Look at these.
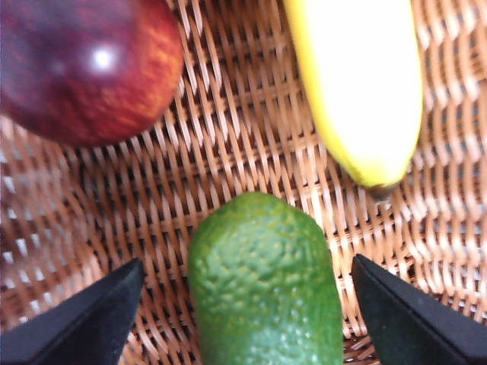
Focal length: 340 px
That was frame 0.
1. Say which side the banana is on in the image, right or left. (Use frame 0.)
right
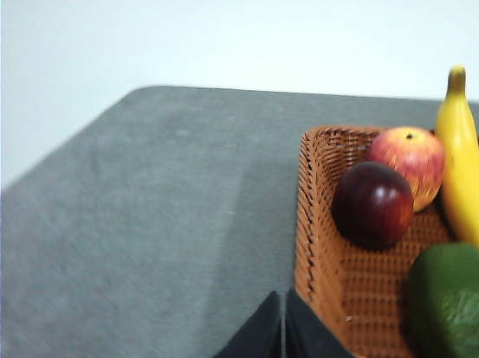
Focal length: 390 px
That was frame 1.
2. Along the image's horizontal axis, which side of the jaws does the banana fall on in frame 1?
right
